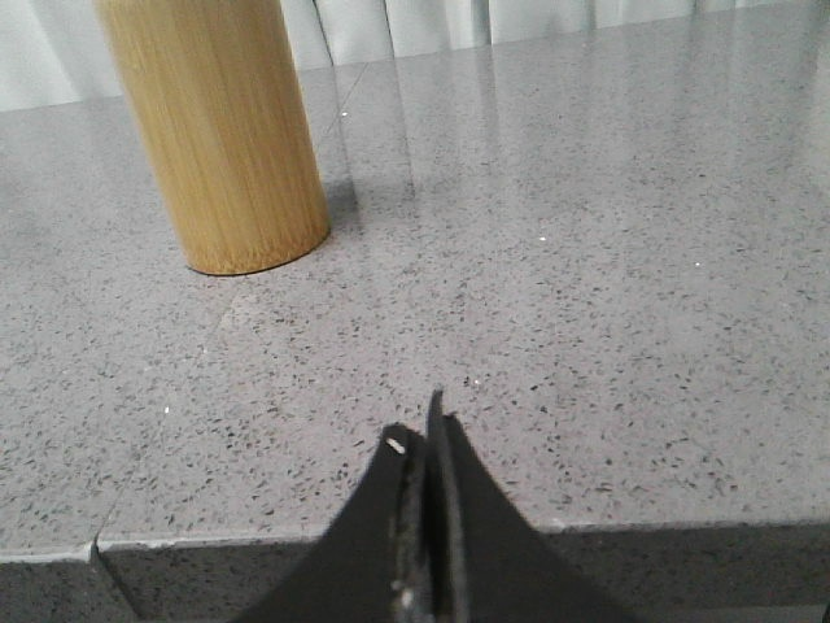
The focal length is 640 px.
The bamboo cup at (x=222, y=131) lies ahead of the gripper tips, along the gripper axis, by 0.196 meters.
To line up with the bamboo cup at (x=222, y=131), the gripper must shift left.
